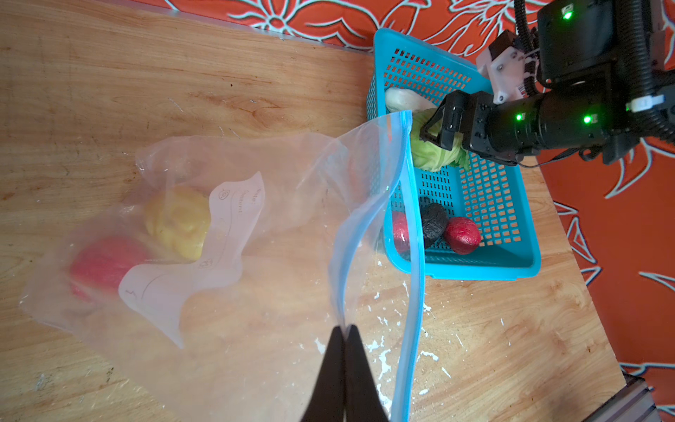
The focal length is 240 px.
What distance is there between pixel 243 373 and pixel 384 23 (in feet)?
1.949

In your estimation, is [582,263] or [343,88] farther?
[582,263]

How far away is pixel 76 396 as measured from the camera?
8.73 inches

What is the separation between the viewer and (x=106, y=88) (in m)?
0.305

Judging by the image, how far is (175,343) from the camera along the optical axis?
258mm

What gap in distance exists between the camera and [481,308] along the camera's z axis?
416 millimetres

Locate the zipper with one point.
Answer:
(412, 218)

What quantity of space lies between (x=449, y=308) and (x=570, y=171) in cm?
53.3

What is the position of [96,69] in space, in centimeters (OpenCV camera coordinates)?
(-32.2, -16.2, 30.7)

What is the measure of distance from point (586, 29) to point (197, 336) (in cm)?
45.8

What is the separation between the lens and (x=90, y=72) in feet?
0.998

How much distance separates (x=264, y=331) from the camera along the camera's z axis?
0.290 meters

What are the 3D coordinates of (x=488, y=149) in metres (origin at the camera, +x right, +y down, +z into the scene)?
(0.185, -0.063, 0.301)

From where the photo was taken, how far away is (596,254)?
1.911 feet

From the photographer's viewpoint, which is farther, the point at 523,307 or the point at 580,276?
the point at 580,276

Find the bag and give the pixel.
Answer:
(273, 174)

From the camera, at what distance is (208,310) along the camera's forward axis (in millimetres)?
277

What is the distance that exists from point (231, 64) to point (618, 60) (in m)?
0.455

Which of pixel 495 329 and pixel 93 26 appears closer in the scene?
pixel 93 26
